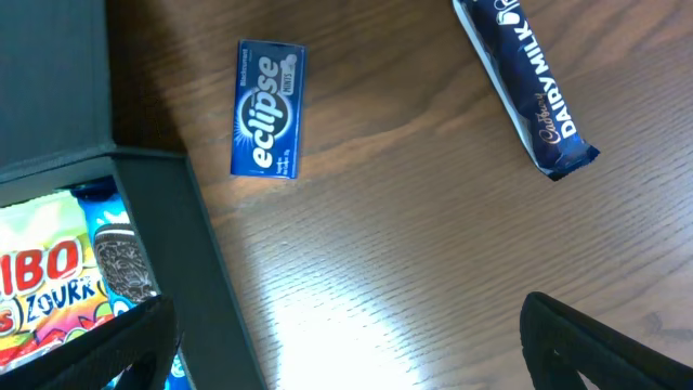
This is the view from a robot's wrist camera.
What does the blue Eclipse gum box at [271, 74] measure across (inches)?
Approximately 1.5 inches.

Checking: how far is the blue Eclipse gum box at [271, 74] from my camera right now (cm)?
20.0 centimeters or so.

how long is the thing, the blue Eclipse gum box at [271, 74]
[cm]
around 7.6 centimeters

